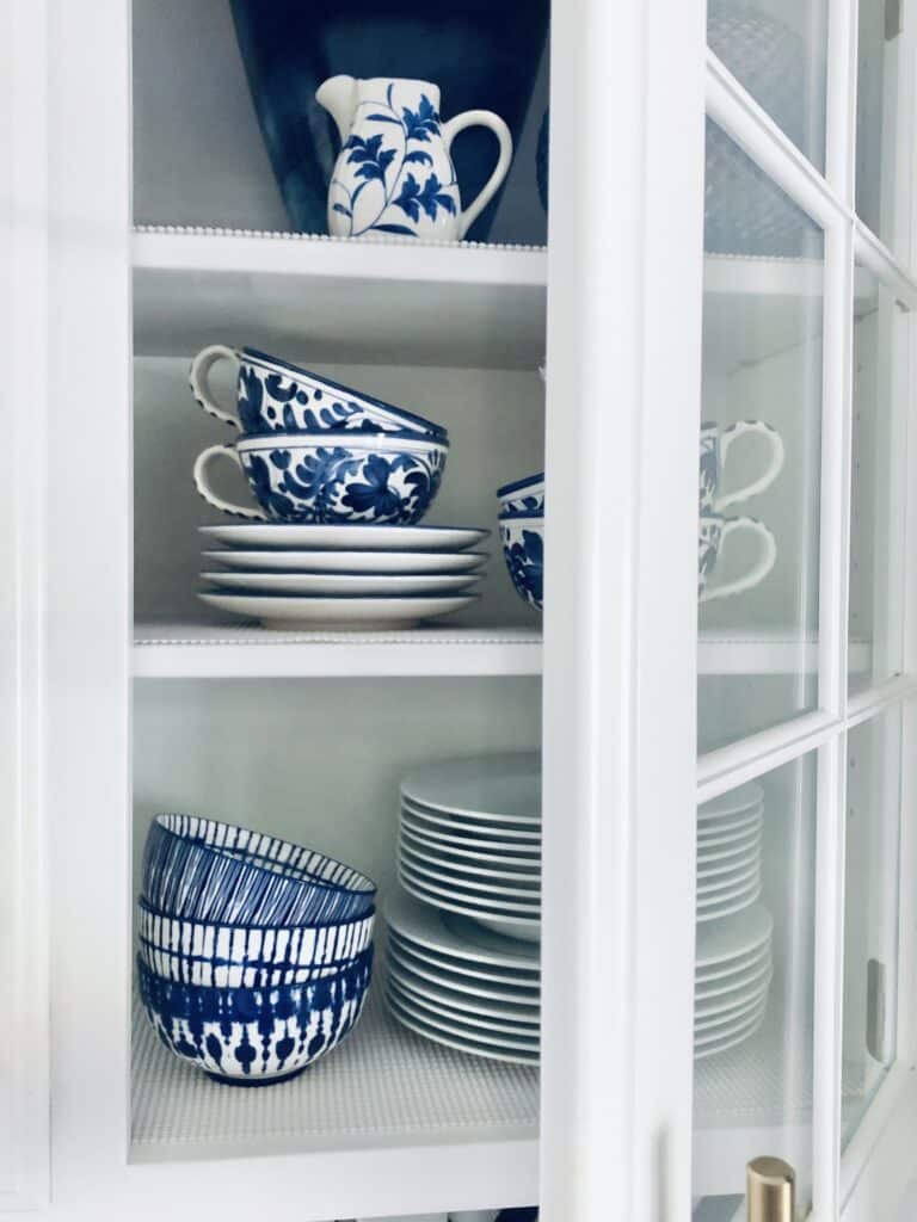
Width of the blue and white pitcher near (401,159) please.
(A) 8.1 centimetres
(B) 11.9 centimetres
(B)
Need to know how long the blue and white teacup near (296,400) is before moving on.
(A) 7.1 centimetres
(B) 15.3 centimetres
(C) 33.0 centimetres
(B)
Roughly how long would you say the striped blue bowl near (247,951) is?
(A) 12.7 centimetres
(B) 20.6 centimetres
(A)
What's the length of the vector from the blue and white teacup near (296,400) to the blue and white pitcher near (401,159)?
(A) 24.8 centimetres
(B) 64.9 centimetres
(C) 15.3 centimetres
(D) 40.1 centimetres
(C)
